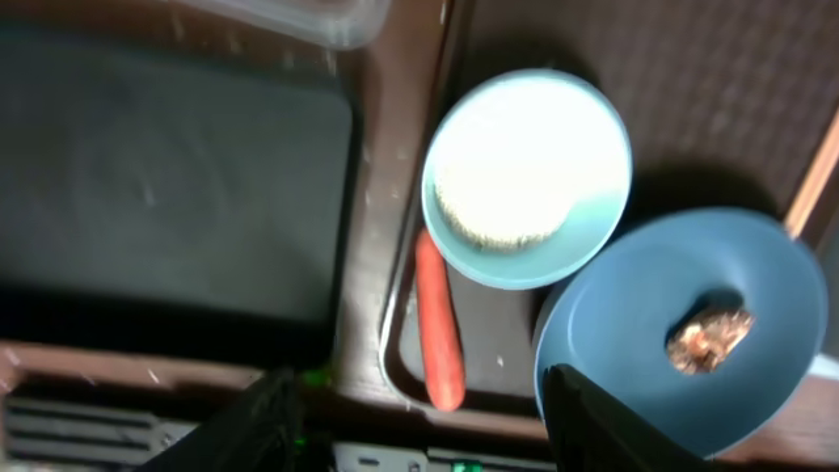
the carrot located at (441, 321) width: 2.5 cm
